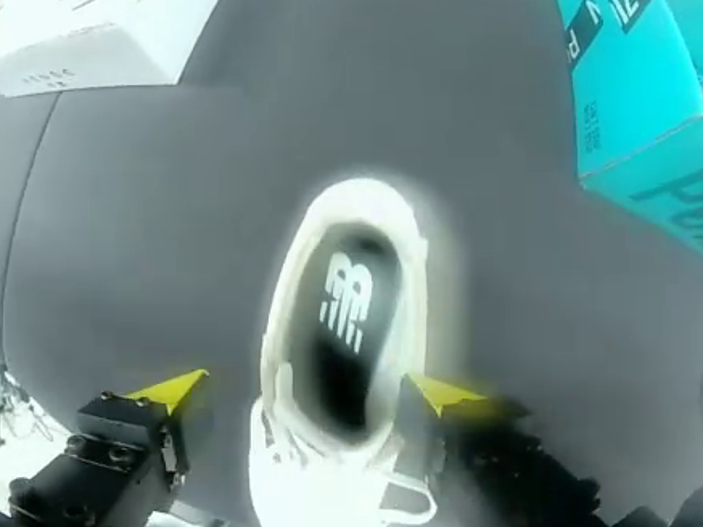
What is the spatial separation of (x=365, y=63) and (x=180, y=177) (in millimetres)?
186

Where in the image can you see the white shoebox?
(113, 8)

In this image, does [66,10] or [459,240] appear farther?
[66,10]

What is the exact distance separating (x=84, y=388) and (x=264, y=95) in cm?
33.7

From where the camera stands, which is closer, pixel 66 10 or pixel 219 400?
pixel 219 400

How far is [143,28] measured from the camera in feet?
0.601

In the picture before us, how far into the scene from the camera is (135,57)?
206 mm

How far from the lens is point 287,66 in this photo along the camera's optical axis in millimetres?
256

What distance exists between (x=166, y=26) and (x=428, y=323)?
329mm

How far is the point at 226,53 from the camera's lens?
25.8cm

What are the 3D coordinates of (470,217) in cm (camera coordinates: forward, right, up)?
(24.8, 9.2, 3.4)

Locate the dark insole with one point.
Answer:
(351, 306)

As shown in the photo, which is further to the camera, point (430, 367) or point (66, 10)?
point (66, 10)

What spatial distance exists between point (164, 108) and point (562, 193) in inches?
14.32

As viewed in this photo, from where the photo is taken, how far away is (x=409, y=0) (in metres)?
0.257

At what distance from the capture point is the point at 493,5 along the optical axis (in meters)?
0.255

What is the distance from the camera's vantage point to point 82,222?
25.6 centimetres

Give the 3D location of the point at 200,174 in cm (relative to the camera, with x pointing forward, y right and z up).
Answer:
(25.4, -12.4, 7.4)

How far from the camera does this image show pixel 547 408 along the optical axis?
0.788 ft
